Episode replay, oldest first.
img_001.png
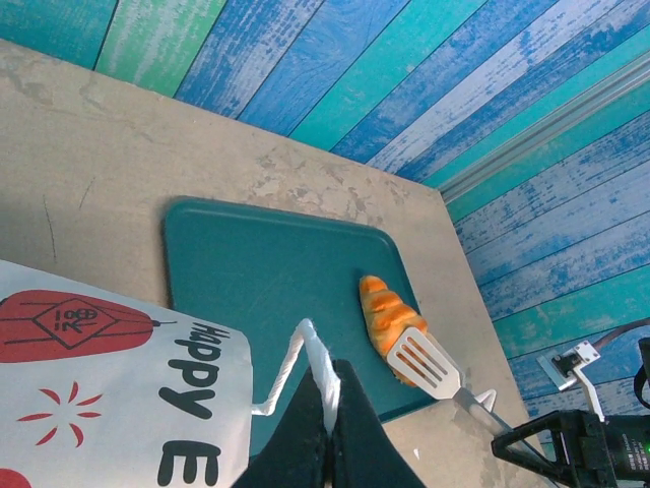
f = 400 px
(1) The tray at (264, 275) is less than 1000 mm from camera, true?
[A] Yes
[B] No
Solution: A
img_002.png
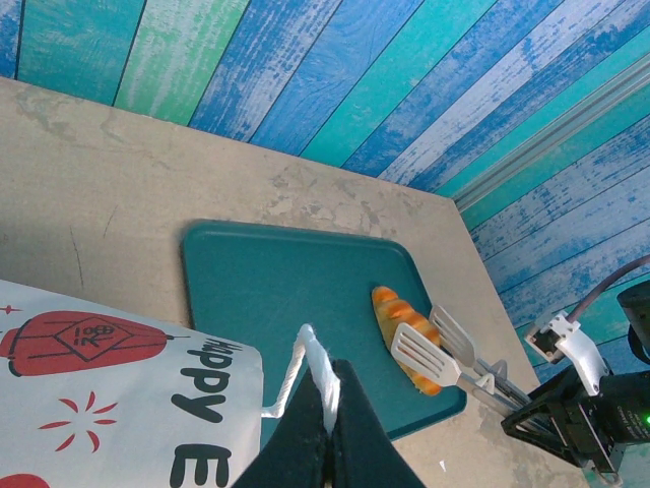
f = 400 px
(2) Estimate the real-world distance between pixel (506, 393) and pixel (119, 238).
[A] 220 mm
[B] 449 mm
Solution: B
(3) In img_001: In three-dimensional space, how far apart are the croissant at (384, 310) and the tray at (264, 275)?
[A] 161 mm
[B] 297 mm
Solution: A
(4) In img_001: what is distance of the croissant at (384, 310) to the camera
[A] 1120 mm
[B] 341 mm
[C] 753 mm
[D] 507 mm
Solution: D
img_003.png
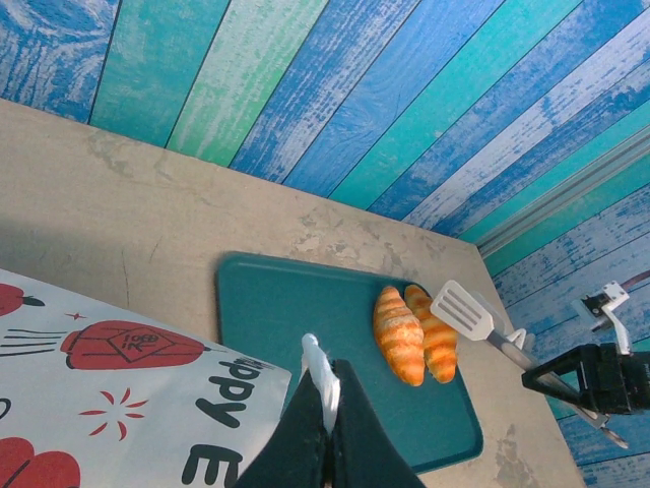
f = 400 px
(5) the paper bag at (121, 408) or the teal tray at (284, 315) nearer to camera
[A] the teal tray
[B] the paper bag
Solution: B
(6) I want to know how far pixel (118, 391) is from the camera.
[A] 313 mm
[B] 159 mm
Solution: B
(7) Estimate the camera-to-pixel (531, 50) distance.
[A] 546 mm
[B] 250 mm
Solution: A
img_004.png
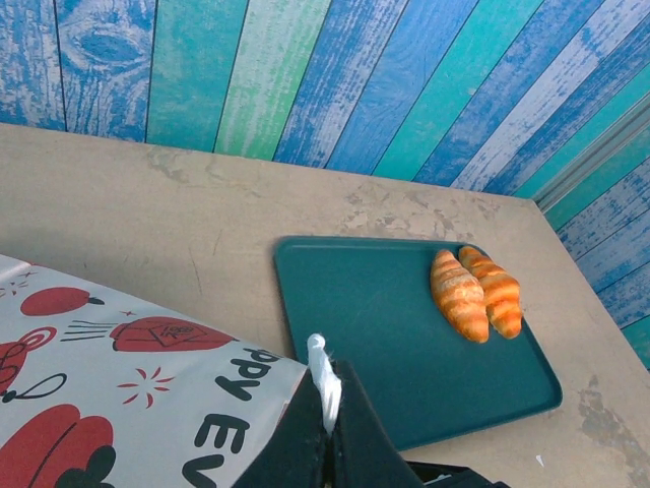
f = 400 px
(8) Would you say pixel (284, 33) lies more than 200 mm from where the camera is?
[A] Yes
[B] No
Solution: A
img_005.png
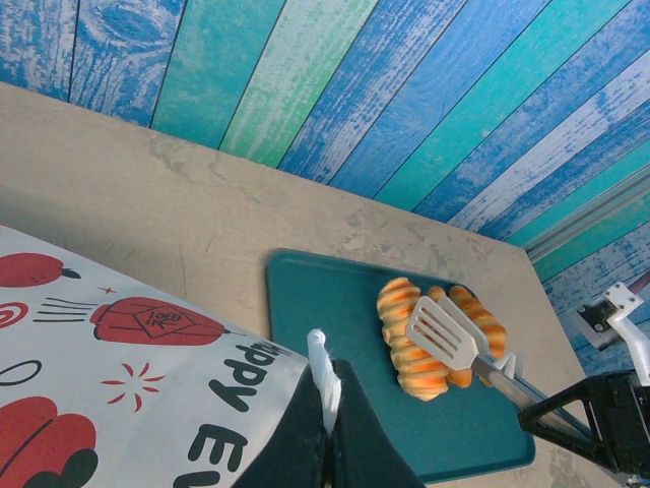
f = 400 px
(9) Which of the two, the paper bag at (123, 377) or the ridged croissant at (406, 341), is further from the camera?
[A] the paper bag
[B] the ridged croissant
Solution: B
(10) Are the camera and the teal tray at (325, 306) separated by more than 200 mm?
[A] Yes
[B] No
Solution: A
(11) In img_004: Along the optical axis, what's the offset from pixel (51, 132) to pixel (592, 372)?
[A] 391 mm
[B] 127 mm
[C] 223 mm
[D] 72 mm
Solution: B
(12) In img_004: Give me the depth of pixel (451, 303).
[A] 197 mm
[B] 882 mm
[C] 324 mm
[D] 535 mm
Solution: D
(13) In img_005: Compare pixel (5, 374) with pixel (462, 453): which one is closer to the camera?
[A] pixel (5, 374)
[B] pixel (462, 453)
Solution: A
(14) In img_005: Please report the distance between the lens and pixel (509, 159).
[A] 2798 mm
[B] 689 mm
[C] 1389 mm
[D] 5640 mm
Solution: B
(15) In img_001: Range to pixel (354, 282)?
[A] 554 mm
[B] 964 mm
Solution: A
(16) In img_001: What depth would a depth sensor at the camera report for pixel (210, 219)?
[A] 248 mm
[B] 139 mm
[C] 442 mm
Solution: C
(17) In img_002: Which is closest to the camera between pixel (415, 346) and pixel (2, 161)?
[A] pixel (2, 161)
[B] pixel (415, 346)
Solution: A
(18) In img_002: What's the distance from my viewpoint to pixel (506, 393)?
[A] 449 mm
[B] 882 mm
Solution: A
